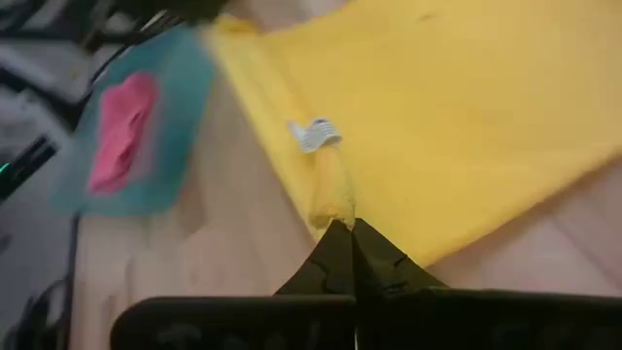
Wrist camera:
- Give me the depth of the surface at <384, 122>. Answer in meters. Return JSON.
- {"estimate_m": 0.271}
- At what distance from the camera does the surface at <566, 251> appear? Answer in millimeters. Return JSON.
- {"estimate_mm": 181}
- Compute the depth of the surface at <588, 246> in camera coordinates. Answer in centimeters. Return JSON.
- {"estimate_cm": 17.7}
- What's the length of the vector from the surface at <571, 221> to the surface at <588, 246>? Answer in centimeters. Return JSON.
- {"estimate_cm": 1.6}
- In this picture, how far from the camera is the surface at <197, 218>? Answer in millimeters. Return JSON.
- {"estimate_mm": 349}
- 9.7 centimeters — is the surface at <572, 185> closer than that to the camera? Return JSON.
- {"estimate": false}
